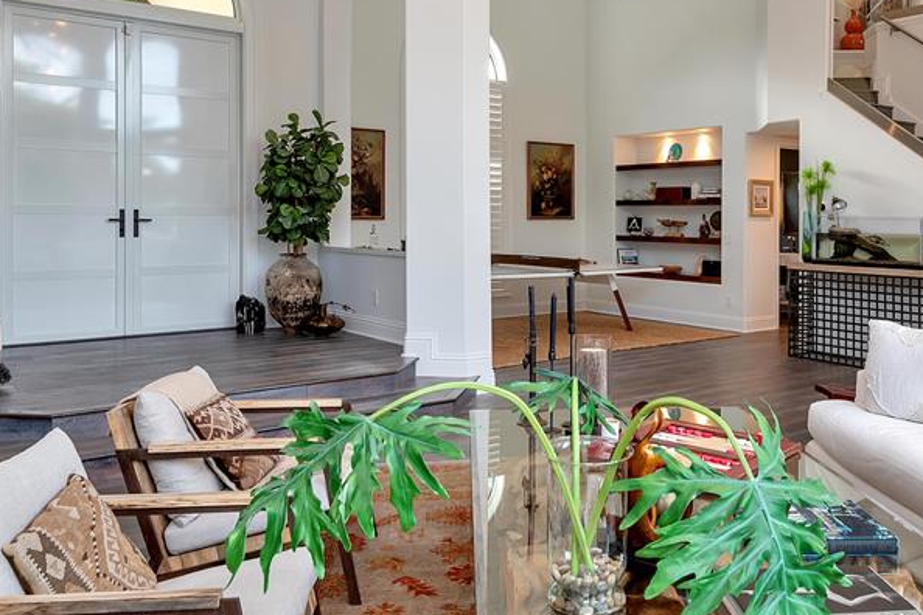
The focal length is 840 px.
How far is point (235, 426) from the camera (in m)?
3.035
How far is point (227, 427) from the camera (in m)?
3.035
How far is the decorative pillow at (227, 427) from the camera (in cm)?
310.0
